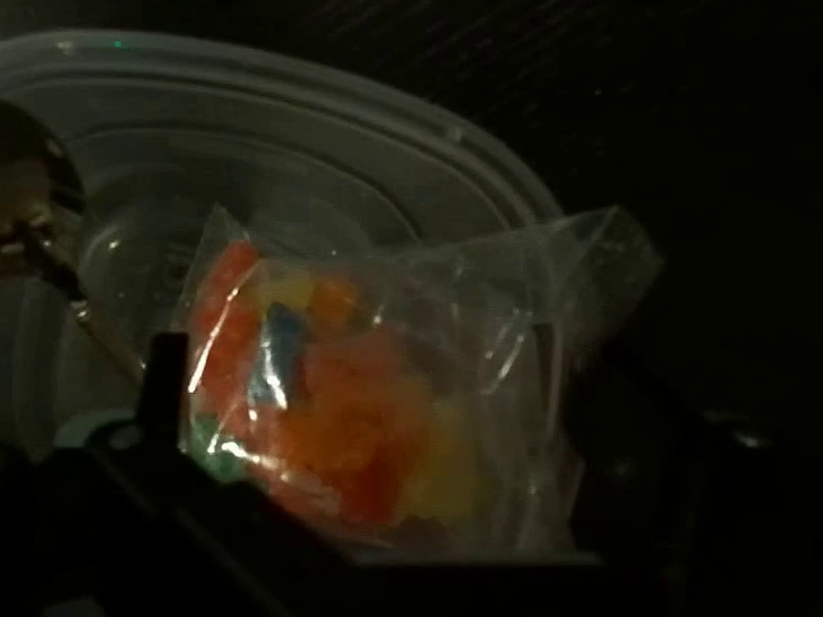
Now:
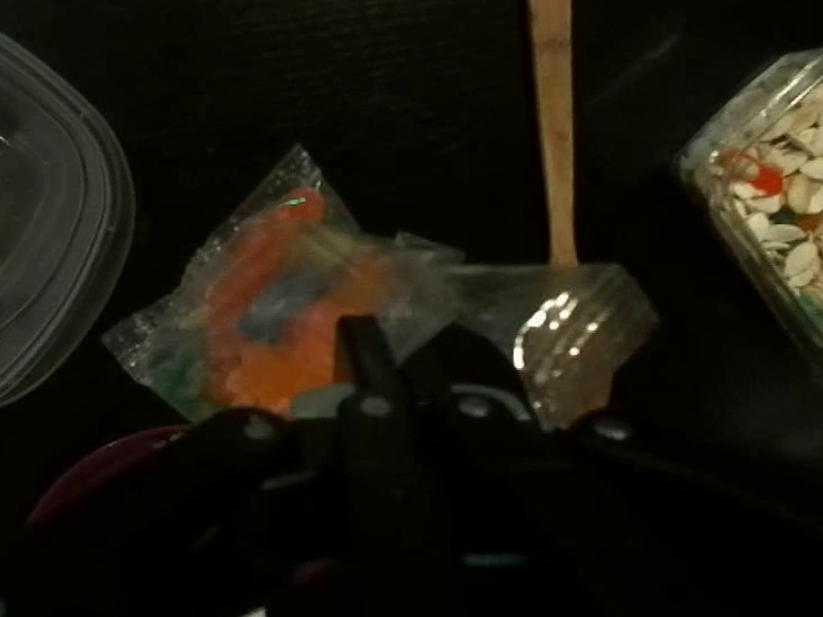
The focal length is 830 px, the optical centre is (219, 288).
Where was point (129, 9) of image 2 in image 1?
out of view
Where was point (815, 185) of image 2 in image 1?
out of view
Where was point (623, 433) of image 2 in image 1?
on the gripper
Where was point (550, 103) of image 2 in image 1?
out of view
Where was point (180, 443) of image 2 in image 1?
on the gripper
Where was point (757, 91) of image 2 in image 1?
out of view
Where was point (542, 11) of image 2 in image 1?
out of view
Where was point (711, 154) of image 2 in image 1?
out of view
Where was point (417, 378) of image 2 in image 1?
on the gripper
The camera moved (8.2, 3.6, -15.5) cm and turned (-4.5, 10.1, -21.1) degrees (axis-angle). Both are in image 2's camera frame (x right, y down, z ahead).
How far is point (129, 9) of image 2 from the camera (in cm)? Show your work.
Match in image 1: out of view, so can't triangulate
Estimated depth ≈ 40.6 cm
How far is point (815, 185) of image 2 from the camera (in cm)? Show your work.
Match in image 1: out of view, so can't triangulate
Estimated depth ≈ 43.4 cm
